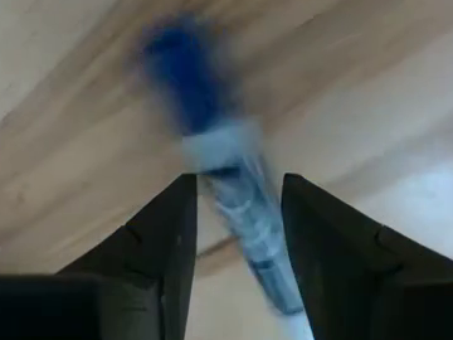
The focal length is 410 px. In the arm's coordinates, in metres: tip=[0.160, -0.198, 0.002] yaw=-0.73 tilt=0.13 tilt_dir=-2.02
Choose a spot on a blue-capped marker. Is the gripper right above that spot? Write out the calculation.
Blue-capped marker: pixel (222, 181)
Spot straight below the gripper: (239, 178)
Offset right in the image ≈ -0.005 m
Offset up in the image ≈ 0.000 m
Image right, in the arm's axes = (cos(yaw), sin(yaw)) = (cos(-0.73), sin(-0.73)) = (0.745, -0.667)
Image up, in the arm's axes = (-sin(yaw), cos(yaw)) = (0.667, 0.745)
Move = offset right × image right + offset up × image up = -0.005 × (0.745, -0.667) + 0.000 × (0.667, 0.745) = (-0.004, 0.003) m
Target = tip + move = (0.160, -0.198) + (-0.004, 0.003) = (0.156, -0.195) m
Distance to move = √((-0.004)² + 0.003²) = 0.005 m
Lined up (within 0.02 m)? 0.005 < 0.02, so yes
